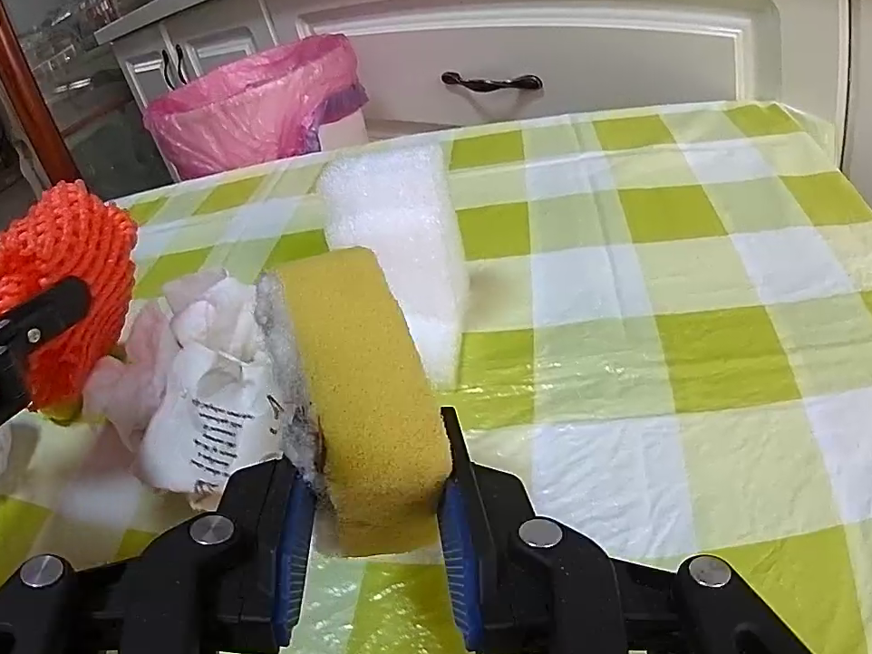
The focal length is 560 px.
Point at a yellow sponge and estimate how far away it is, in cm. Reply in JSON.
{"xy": [385, 445], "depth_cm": 9.4}
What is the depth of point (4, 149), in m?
2.388
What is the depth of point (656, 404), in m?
0.194
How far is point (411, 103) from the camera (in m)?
0.676
